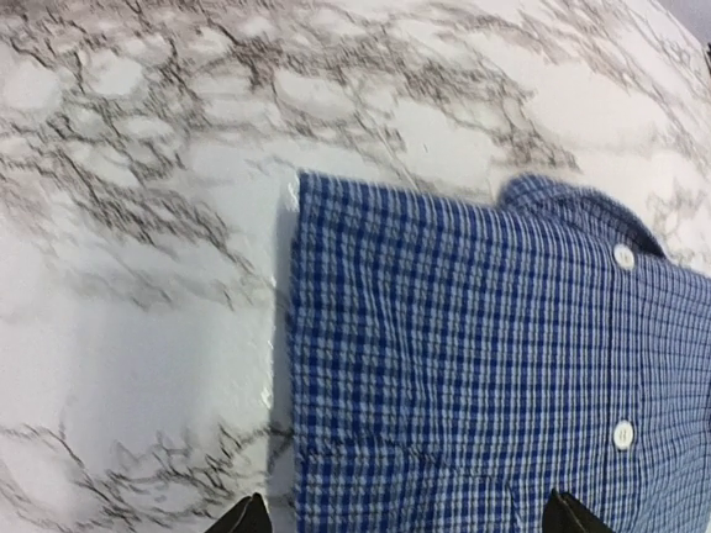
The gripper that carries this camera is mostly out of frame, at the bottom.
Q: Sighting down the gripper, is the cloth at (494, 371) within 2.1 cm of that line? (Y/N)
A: N.
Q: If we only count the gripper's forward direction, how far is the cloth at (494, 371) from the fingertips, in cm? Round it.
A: 7 cm.
